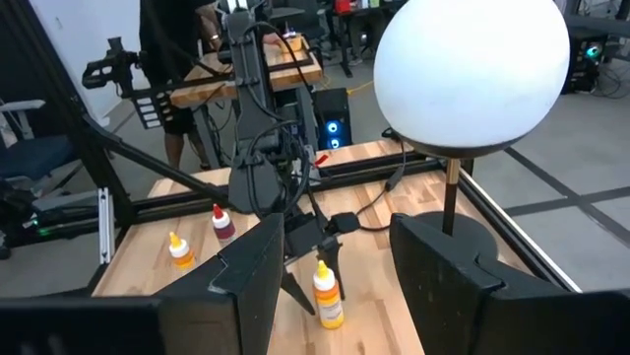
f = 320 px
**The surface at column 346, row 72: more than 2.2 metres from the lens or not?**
yes

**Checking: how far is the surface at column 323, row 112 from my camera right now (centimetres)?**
208.1 centimetres

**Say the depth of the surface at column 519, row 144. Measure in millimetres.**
2315 millimetres

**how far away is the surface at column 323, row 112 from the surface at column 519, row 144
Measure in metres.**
1.469 metres

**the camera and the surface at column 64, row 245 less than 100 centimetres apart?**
no

